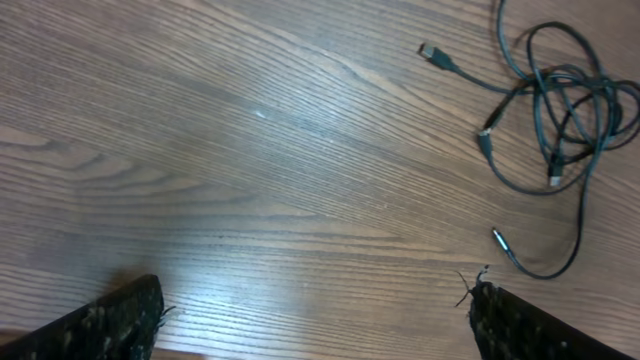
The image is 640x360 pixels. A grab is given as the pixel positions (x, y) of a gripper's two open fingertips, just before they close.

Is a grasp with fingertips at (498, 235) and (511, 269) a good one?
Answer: No

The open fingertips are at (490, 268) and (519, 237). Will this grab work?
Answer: Yes

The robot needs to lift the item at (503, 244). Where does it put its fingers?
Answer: [[496, 259], [512, 244]]

